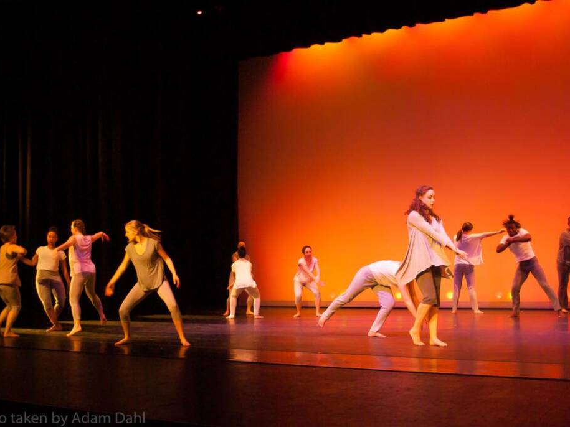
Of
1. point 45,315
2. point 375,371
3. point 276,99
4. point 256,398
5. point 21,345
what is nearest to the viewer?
point 256,398

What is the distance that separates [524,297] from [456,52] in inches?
200

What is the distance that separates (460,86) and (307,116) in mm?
3465

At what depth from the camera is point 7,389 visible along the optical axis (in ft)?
16.9

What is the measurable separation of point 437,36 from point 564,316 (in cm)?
627

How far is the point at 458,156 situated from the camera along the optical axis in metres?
13.9

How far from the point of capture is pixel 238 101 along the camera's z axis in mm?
16415

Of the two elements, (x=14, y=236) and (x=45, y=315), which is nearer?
(x=14, y=236)

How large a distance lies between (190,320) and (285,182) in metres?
4.65

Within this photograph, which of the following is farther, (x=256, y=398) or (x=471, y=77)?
(x=471, y=77)

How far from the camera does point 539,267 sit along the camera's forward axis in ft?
36.4

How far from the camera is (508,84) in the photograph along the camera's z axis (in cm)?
1351

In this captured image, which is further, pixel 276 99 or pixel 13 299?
pixel 276 99

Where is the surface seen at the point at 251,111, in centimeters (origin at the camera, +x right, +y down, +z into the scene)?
(-80, -245, 1625)

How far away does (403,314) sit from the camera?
499 inches

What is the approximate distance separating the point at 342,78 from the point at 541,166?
181 inches

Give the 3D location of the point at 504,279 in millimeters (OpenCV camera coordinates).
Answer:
(4329, 1294, 13424)

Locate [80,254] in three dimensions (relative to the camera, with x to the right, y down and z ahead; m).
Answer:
(-3.16, 0.63, 10.49)

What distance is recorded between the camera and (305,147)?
1553 cm

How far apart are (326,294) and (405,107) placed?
173 inches

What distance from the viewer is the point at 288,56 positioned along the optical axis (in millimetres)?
15805

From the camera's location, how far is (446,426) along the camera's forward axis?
368 cm

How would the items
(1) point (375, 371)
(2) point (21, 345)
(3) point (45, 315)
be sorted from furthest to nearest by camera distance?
(3) point (45, 315)
(2) point (21, 345)
(1) point (375, 371)
